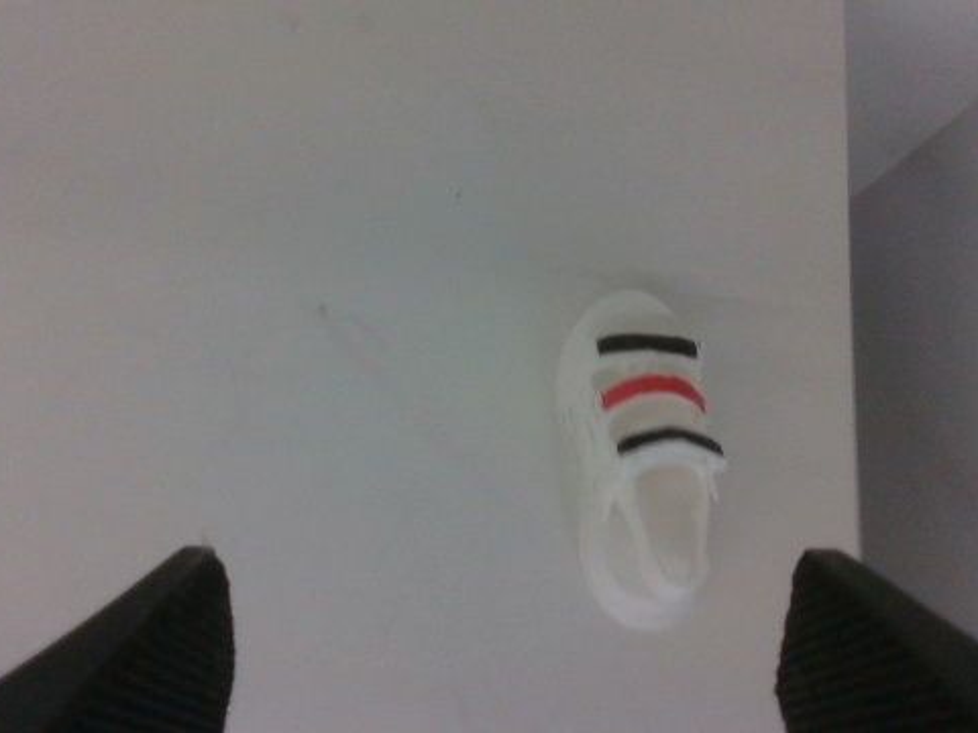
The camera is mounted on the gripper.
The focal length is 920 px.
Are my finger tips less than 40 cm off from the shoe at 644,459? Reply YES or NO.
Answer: YES
